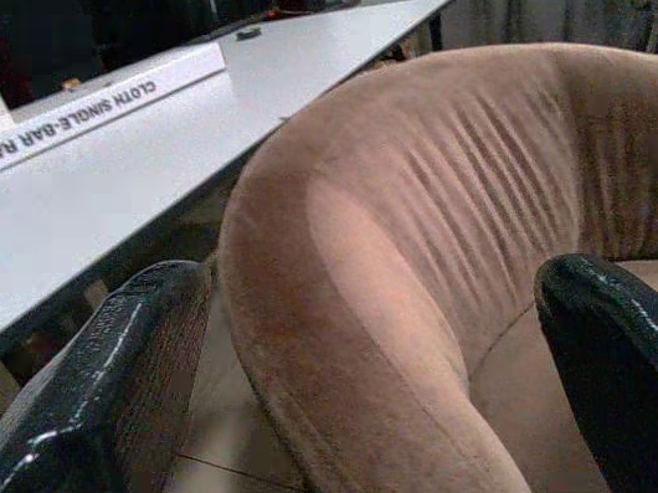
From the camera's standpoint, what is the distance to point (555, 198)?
0.737m

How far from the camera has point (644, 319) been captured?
0.070m

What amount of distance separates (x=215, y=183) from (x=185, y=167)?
0.060 meters

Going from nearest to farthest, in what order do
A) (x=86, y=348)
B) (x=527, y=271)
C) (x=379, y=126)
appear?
(x=86, y=348), (x=379, y=126), (x=527, y=271)

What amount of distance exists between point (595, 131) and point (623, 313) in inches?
30.16

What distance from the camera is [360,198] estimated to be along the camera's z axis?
55.2cm

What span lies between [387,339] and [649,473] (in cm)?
33.1

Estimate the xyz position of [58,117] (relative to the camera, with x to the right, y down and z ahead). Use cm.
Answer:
(-42.7, -20.4, 80.3)

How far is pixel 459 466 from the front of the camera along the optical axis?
34.4cm

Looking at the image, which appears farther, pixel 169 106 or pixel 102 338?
pixel 169 106

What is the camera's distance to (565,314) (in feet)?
0.287

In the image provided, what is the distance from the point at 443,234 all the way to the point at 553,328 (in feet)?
1.766

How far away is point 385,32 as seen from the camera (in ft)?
3.293

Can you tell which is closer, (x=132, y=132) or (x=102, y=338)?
(x=102, y=338)

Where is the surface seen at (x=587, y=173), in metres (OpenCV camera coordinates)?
(0.382, -0.108, 0.748)

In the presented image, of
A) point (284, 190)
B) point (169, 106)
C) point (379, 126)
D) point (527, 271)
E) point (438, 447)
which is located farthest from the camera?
point (169, 106)

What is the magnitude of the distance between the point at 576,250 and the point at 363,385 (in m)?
0.553

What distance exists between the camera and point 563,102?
28.96 inches

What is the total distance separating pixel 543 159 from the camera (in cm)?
72.6

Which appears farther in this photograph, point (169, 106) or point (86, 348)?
point (169, 106)

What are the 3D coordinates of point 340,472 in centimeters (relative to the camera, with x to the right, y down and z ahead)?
(0.8, 15.2, 34.6)

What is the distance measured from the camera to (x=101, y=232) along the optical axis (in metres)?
0.477
